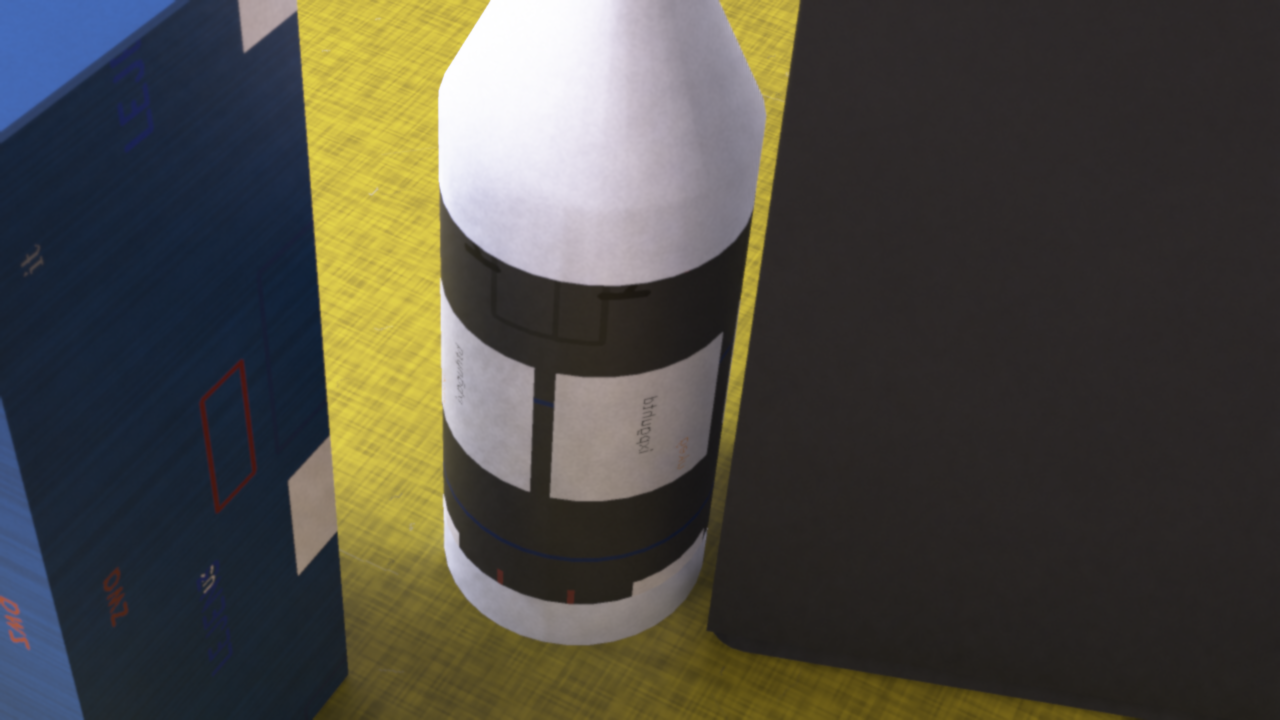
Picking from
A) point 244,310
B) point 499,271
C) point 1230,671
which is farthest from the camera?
point 1230,671

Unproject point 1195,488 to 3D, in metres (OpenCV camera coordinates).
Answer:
(0.101, 0.023, 0.332)

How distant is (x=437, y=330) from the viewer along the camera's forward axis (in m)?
0.483

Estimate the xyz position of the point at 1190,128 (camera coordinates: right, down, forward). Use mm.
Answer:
(79, -33, 261)

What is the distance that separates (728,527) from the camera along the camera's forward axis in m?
0.371

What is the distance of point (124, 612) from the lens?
0.994ft

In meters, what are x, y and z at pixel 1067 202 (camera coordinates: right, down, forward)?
(0.065, -0.024, 0.278)

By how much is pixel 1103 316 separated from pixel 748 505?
0.301ft

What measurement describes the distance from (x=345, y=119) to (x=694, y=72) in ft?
0.799

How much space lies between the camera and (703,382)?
36.9cm

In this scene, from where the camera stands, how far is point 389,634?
0.412m

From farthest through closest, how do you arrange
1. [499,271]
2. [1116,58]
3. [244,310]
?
[499,271] > [244,310] > [1116,58]

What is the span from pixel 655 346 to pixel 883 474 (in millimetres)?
50

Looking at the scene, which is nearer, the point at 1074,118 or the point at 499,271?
the point at 1074,118

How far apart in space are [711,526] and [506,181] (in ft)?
0.466

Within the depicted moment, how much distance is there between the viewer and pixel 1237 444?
1.049 ft

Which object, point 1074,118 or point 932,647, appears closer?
point 1074,118

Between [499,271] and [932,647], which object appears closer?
[499,271]

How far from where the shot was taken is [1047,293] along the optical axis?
295 millimetres

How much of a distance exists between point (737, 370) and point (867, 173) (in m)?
0.203

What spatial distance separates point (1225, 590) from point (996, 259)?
0.108 meters

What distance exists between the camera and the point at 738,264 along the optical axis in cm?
35.6

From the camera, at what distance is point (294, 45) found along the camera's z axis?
0.284 meters
